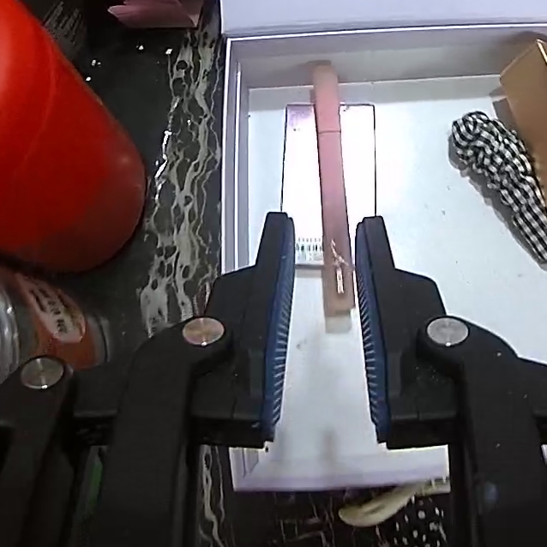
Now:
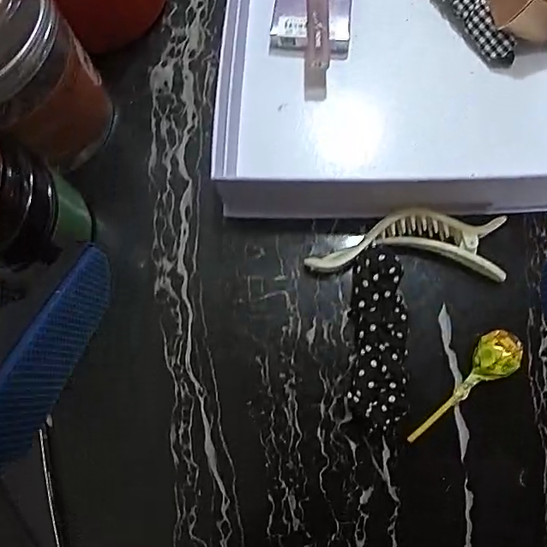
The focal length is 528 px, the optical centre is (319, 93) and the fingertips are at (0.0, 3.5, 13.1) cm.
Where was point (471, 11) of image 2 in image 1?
[523, 206]
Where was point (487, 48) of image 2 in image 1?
[539, 247]
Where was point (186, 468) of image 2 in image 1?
out of view
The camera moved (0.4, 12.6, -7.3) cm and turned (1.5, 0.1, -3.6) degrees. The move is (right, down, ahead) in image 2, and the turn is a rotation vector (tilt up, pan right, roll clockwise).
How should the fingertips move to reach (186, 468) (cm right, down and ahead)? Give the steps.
Same point in image 1: out of view, so can't triangulate
Estimated depth ≈ 22.0 cm
Right of the camera ≈ -7.0 cm
Down from the camera ≈ 19.8 cm
From the fingertips = (right, down, depth) - fingertips = (-7.0, 19.8, 22.0) - (0.0, 3.5, 13.1) = (-7.0, 16.3, 8.9) cm
Would closing now pinch that exact spot? no
